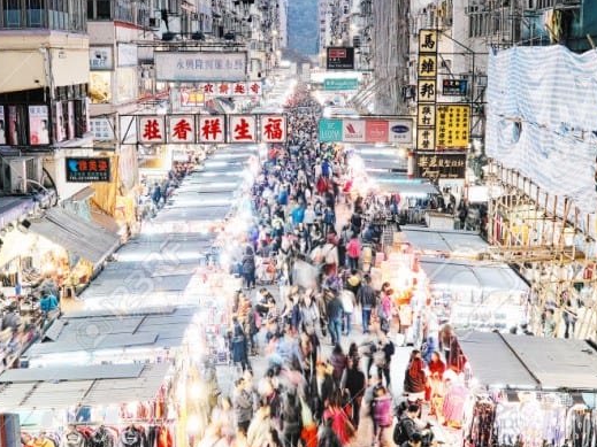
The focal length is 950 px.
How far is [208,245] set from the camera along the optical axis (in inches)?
882

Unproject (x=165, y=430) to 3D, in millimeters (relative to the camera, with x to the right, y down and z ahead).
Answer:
(-1695, 2631, 11970)

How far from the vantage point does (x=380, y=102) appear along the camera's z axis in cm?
5858

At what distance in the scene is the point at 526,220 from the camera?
1858cm

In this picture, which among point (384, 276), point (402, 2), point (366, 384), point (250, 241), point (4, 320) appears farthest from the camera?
point (402, 2)

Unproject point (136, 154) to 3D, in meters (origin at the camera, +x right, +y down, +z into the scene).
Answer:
(-6.14, -2.60, 36.01)

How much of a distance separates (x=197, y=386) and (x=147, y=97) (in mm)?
24215

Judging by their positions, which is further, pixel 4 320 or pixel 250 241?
pixel 250 241

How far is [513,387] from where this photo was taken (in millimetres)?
12628

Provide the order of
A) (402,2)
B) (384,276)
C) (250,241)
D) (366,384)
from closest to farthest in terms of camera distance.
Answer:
(366,384) → (384,276) → (250,241) → (402,2)

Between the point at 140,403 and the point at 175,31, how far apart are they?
31925mm

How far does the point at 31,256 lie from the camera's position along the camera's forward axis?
80.0 ft

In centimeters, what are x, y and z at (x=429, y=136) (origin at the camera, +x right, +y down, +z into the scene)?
(339, -226, 2464)

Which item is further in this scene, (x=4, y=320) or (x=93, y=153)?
(x=93, y=153)

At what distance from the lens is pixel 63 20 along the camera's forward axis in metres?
23.1

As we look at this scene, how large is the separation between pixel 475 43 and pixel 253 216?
383 inches

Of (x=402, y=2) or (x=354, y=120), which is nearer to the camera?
(x=354, y=120)

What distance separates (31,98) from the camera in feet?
72.0

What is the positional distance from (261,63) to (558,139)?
53.0 m

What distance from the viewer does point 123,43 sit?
31.1 meters

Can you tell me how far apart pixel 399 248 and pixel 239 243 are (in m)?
6.58

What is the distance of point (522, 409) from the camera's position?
493 inches

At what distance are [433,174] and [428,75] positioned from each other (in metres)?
2.85
